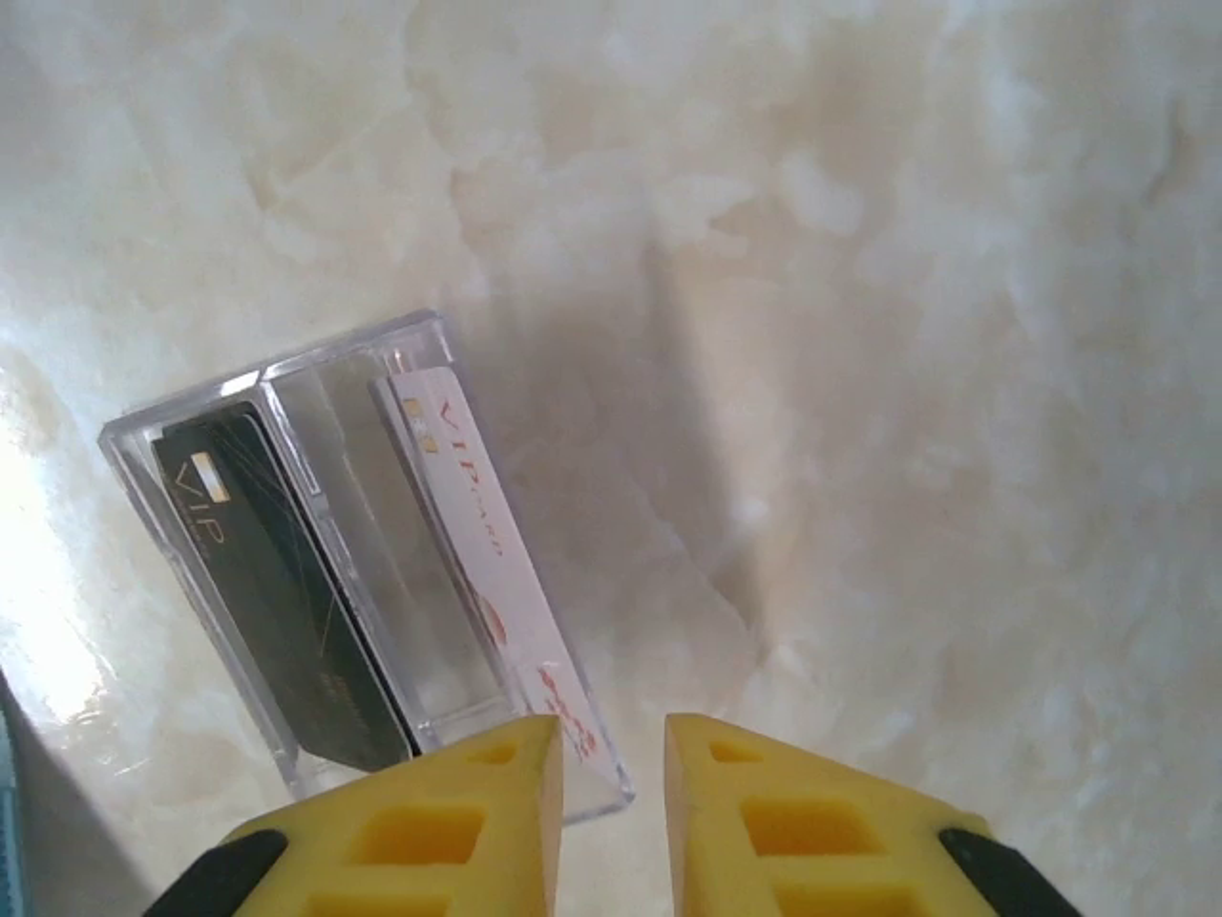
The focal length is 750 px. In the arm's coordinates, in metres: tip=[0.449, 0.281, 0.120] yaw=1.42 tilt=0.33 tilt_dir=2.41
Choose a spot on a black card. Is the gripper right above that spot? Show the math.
Black card: at (226, 482)
Spot straight below the gripper: (568, 619)
Offset right in the picture ≈ -0.065 m
Offset up in the picture ≈ 0.022 m
Picture right, in the arm's axes = (cos(yaw), sin(yaw)) = (cos(1.42), sin(1.42)) = (0.150, 0.989)
Picture up, in the arm's axes = (-sin(yaw), cos(yaw)) = (-0.989, 0.150)
Move = offset right × picture right + offset up × picture up = -0.065 × (0.150, 0.989) + 0.022 × (-0.989, 0.150) = (-0.032, -0.061) m
Goal = tip + move = (0.449, 0.281) + (-0.032, -0.061) = (0.417, 0.220) m
Length of the move = √((-0.032)² + (-0.061)²) = 0.069 m
Lined up (within 0.02 m)? 0.069 ≥ 0.02, so no
